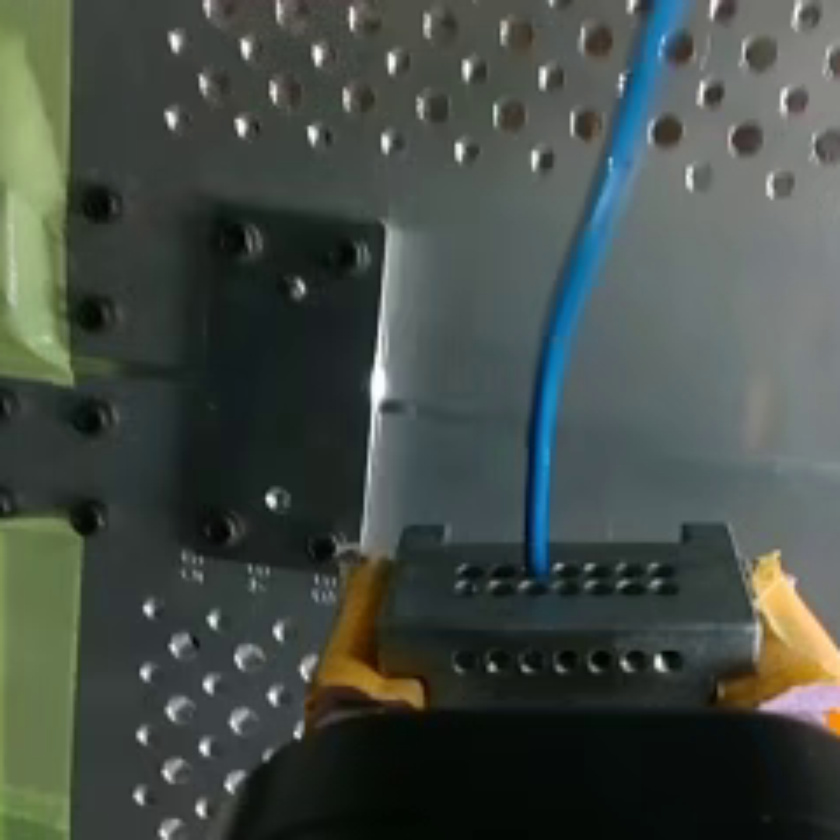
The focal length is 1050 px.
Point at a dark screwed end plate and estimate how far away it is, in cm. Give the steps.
Pixel: (274, 383)
Endpoints: (264, 561), (292, 212)
Size in pixels = sqrt((292 - 264)^2 + (561 - 212)^2) = 350 px
Physical size ≈ 9.6 cm
Distance from the camera = focal length * physical size / size in pixels = 1050 * 9.6 / 350 = 28.8 cm
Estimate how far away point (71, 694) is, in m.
0.32
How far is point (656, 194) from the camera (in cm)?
26.7
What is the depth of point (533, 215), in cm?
27.3
